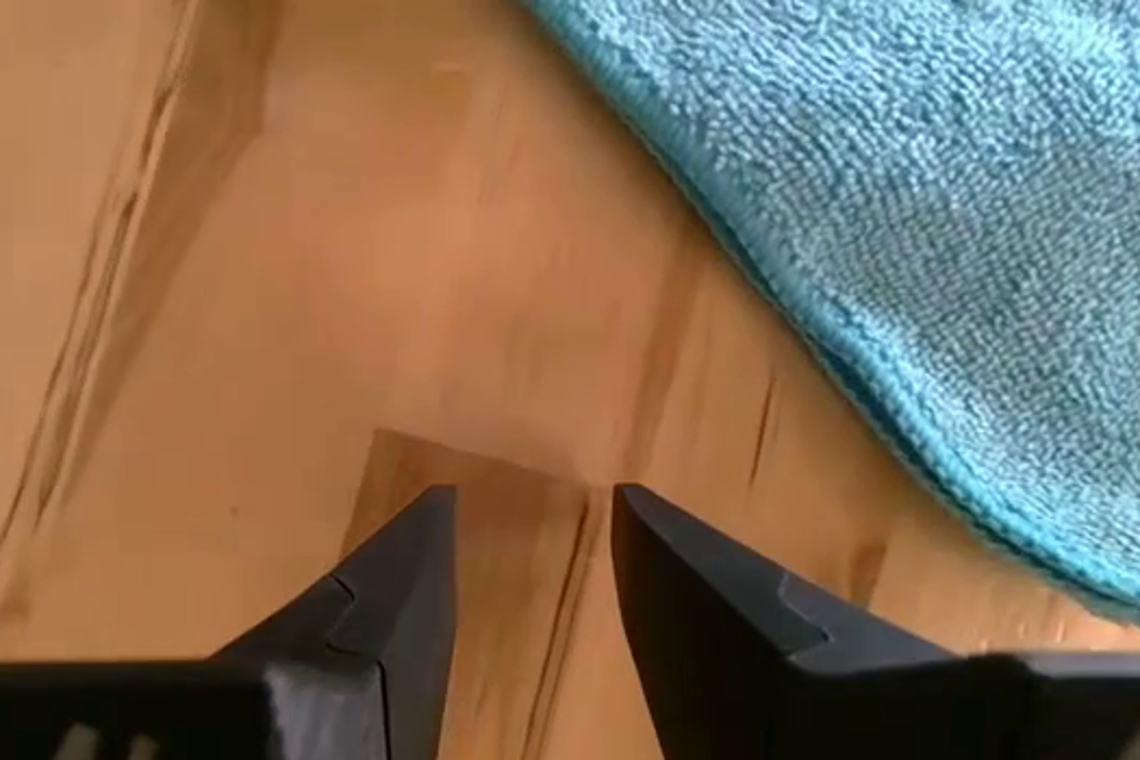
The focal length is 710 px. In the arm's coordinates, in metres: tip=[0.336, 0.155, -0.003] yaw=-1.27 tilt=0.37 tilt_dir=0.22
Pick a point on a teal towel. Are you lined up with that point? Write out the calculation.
Teal towel: pixel (906, 142)
Where the gripper would land: (537, 507)
Offset right in the image ≈ 0.058 m
Offset up in the image ≈ 0.058 m
Image right, in the arm's axes = (cos(yaw), sin(yaw)) = (cos(-1.27), sin(-1.27)) = (0.296, -0.955)
Image up, in the arm's axes = (-sin(yaw), cos(yaw)) = (0.955, 0.296)
Move = offset right × image right + offset up × image up = 0.058 × (0.296, -0.955) + 0.058 × (0.955, 0.296) = (0.073, -0.038) m
Goal = tip + move = (0.336, 0.155) + (0.073, -0.038) = (0.409, 0.117) m
Length of the move = √(0.073² + (-0.038)²) = 0.082 m
Lined up (within 0.02 m)? 0.082 ≥ 0.02, so no
